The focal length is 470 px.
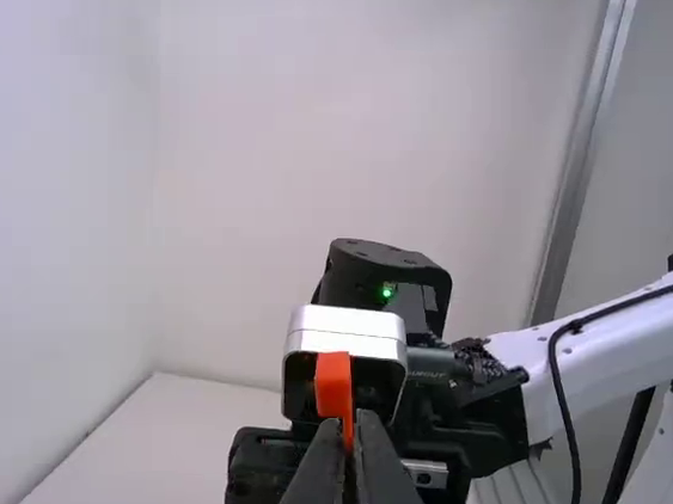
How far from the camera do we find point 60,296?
2.342 ft

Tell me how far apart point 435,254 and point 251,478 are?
2.582ft

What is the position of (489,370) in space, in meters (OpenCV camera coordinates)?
(0.096, 0.075, 0.289)

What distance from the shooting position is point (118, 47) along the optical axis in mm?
797

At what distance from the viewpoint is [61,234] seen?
70.4 centimetres

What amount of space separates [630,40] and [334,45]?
1.659 ft

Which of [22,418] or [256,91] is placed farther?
[256,91]

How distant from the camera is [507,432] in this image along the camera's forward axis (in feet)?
0.914

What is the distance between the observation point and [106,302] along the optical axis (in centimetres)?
84.4

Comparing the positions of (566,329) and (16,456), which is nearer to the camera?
(566,329)

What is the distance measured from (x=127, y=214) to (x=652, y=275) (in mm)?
986

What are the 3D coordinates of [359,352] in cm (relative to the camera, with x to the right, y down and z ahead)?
(0.8, 3.3, 15.3)

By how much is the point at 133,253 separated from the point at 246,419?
0.393 m

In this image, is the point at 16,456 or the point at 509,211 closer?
the point at 16,456

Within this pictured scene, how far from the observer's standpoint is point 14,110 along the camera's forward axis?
596 mm

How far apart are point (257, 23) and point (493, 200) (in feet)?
1.806

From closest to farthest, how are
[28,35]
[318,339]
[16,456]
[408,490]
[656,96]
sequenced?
[408,490], [318,339], [28,35], [16,456], [656,96]

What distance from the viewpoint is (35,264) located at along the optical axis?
65.5 cm

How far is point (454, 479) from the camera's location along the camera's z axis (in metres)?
0.193

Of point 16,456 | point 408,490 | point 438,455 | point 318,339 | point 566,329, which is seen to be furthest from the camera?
point 16,456

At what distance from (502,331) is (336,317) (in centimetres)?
85.2

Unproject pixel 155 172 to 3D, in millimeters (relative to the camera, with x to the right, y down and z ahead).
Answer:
(-364, -160, 953)

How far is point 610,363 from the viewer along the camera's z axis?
0.299 m
